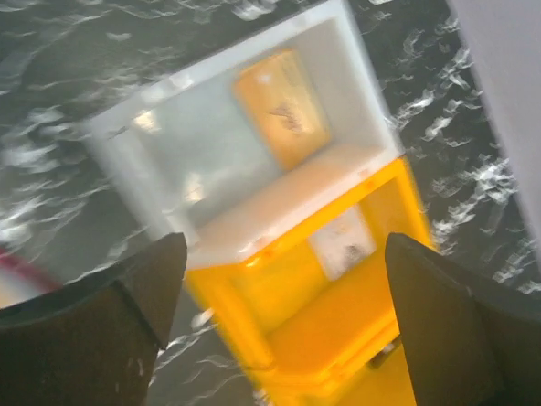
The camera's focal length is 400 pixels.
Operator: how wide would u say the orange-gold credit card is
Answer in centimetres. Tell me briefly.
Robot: Probably around 5.6 centimeters.
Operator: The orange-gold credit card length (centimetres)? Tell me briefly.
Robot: I'd say 8.9 centimeters.
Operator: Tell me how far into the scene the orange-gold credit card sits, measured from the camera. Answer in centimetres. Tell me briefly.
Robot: Looks like 32.3 centimeters.
